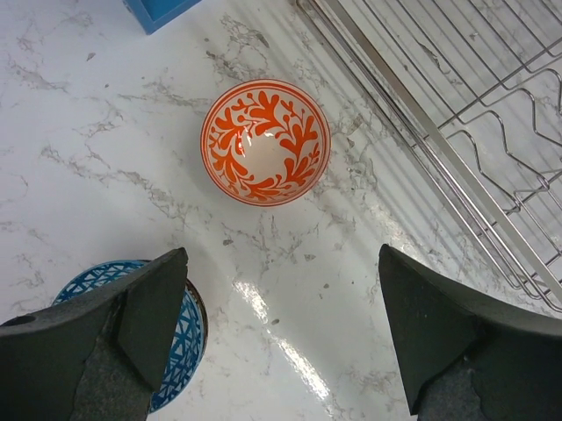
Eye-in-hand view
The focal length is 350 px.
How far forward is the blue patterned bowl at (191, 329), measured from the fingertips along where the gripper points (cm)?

1.8

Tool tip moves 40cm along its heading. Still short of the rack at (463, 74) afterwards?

No

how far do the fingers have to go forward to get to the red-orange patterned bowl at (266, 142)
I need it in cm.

19.5

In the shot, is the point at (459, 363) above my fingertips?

No

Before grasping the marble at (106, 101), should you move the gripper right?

No

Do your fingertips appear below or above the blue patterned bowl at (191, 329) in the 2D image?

Above

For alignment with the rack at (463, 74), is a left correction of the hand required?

No

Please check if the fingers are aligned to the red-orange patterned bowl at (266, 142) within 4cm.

No

